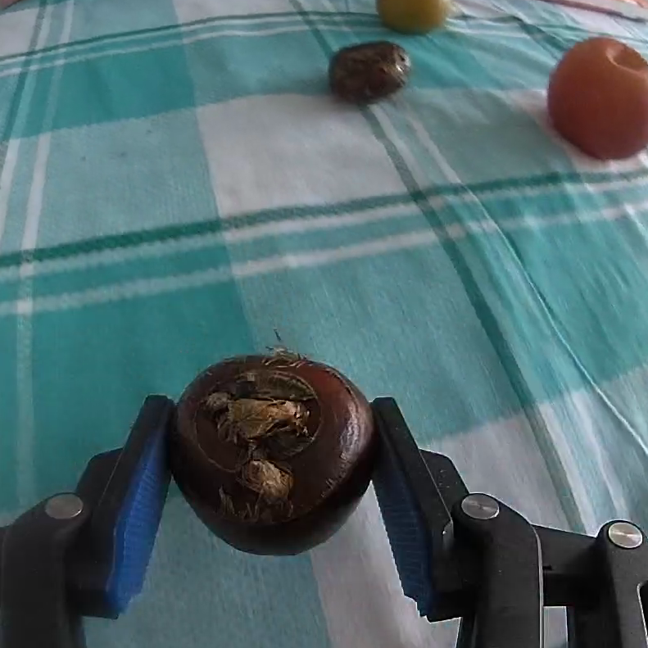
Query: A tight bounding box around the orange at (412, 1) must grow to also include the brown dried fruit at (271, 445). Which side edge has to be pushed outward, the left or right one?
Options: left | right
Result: left
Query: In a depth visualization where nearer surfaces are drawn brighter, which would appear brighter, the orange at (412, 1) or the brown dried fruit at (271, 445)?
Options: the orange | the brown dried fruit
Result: the brown dried fruit
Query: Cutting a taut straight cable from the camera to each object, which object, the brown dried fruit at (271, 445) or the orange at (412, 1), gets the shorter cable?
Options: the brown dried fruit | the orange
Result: the brown dried fruit
